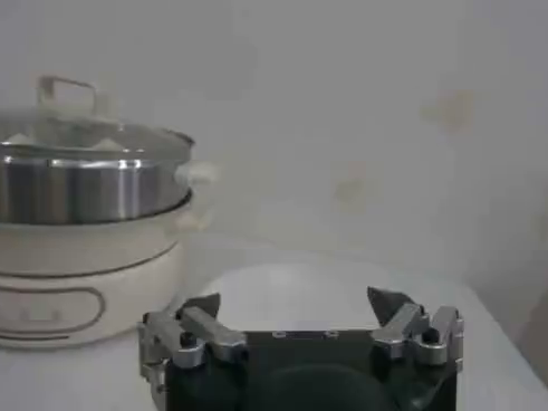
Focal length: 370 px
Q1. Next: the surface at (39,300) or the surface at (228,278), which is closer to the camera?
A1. surface at (39,300)

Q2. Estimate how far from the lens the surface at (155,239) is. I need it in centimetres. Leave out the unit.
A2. 41.8

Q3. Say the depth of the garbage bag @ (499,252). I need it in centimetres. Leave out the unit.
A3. not in this picture

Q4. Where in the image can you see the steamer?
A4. (54,190)

